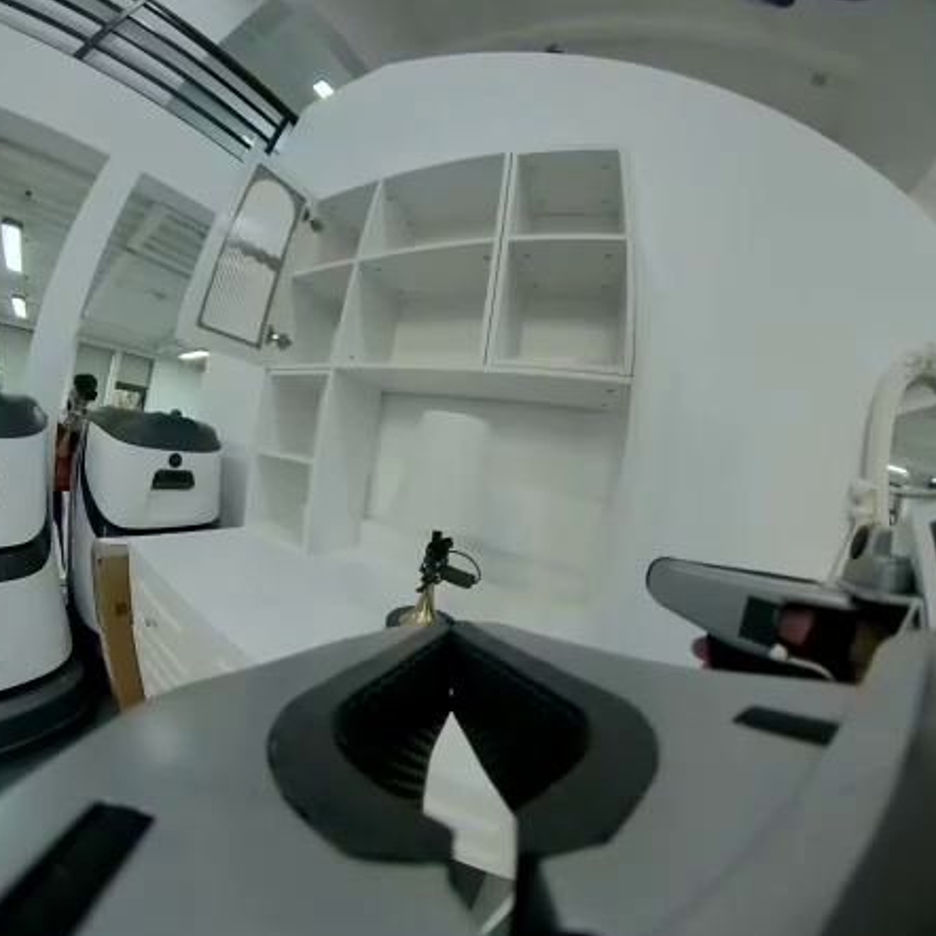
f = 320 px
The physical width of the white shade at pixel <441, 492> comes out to 0.127 m.
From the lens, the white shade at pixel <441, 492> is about 0.463 m away.
